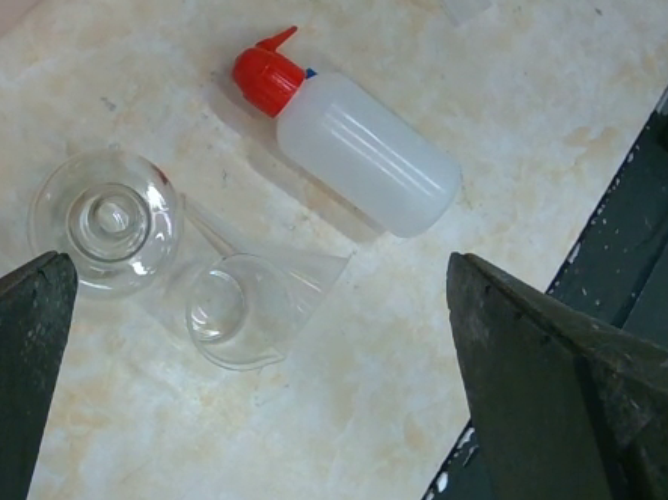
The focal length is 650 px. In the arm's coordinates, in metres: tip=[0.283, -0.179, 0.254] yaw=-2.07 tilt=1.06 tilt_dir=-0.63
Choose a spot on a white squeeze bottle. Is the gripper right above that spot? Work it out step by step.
White squeeze bottle: at (347, 137)
Going straight down, the gripper lands at: (160, 287)
Offset right in the picture ≈ 0.100 m
Offset up in the picture ≈ 0.085 m
Picture right, in the arm's axes = (cos(yaw), sin(yaw)) = (cos(-2.07), sin(-2.07)) = (-0.479, -0.878)
Picture up, in the arm's axes = (-sin(yaw), cos(yaw)) = (0.878, -0.479)
Move = offset right × picture right + offset up × picture up = 0.100 × (-0.479, -0.878) + 0.085 × (0.878, -0.479) = (0.027, -0.129) m
Goal = tip + move = (0.283, -0.179) + (0.027, -0.129) = (0.310, -0.308) m
Distance to move = √(0.027² + (-0.129)²) = 0.132 m
Lined up (within 0.02 m)? 0.132 ≥ 0.02, so no
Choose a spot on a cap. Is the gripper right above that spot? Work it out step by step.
Cap: at (267, 74)
Going straight down, the gripper lands at: (160, 287)
Offset right in the picture ≈ 0.053 m
Offset up in the picture ≈ 0.121 m
Picture right, in the arm's axes = (cos(yaw), sin(yaw)) = (cos(-2.07), sin(-2.07)) = (-0.479, -0.878)
Picture up, in the arm's axes = (-sin(yaw), cos(yaw)) = (0.878, -0.479)
Move = offset right × picture right + offset up × picture up = 0.053 × (-0.479, -0.878) + 0.121 × (0.878, -0.479) = (0.081, -0.104) m
Goal = tip + move = (0.283, -0.179) + (0.081, -0.104) = (0.364, -0.283) m
Distance to move = √(0.081² + (-0.104)²) = 0.132 m
Lined up (within 0.02 m)? 0.132 ≥ 0.02, so no
